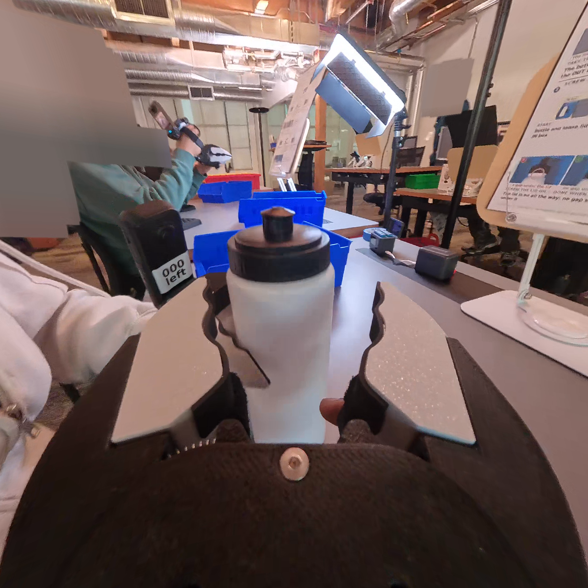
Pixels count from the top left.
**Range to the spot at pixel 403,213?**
About 2.53 metres.

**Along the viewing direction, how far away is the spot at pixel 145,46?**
About 4.43 metres.

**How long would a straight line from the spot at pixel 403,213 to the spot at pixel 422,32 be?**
About 3.95 metres.

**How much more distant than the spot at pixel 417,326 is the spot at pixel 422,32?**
About 3.99 metres.

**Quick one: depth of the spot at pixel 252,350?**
About 0.16 metres.

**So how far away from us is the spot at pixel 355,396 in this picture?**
About 0.08 metres.

